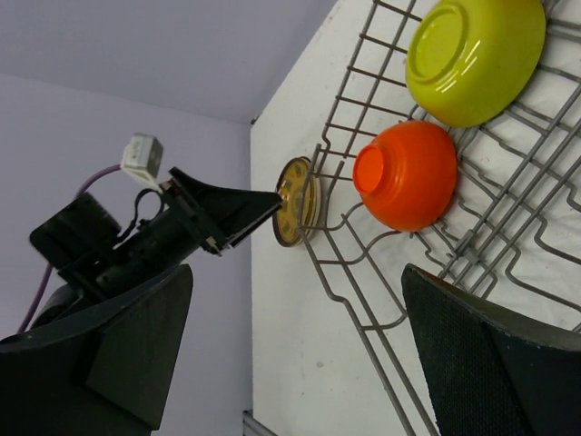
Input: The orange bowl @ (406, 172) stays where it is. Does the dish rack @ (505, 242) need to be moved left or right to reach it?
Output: left
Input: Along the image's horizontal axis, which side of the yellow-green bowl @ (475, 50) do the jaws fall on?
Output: left
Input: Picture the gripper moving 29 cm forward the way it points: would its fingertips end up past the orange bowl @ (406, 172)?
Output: yes
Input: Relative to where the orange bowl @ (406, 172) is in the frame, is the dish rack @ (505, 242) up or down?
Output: down
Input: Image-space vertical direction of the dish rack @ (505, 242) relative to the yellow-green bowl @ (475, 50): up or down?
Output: down
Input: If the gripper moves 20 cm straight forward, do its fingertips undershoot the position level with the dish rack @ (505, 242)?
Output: no
